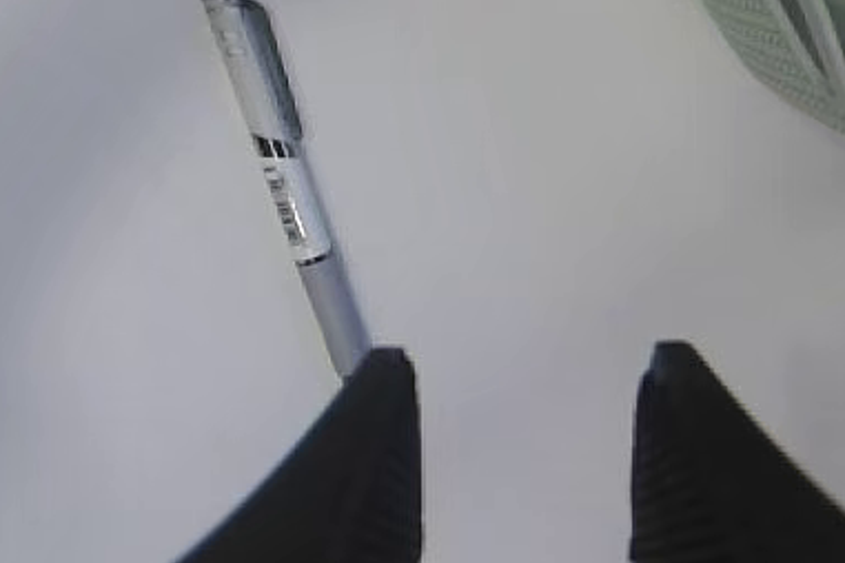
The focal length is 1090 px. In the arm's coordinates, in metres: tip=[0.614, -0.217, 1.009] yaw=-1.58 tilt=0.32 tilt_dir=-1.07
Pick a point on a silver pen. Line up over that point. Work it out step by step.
Silver pen: pixel (242, 25)
Where the gripper would land: (303, 41)
Gap right in the picture: about -0.017 m
Gap up in the picture: about 0.007 m
Picture right, in the arm's axes = (cos(yaw), sin(yaw)) = (cos(-1.58), sin(-1.58)) = (-0.009, -1.000)
Picture up, in the arm's axes = (-sin(yaw), cos(yaw)) = (1.000, -0.009)
Move = gap right * picture right + gap up * picture up = -0.017 * (-0.009, -1.000) + 0.007 * (1.000, -0.009) = (0.007, 0.017) m
Target = tip + move = (0.614, -0.217) + (0.007, 0.017) = (0.621, -0.200) m
Distance to move = sqrt(0.007^2 + 0.017^2) = 0.018 m
Lined up before moving (within 0.02 m)? 0.018 < 0.02, so yes
